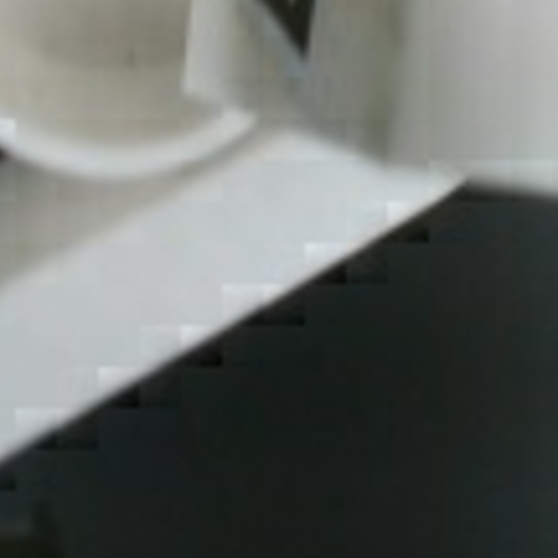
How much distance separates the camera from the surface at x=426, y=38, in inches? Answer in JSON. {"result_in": 2.8}
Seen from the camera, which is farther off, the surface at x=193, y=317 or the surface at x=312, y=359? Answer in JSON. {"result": "surface at x=312, y=359"}
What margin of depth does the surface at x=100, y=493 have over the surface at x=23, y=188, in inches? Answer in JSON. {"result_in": 1.7}
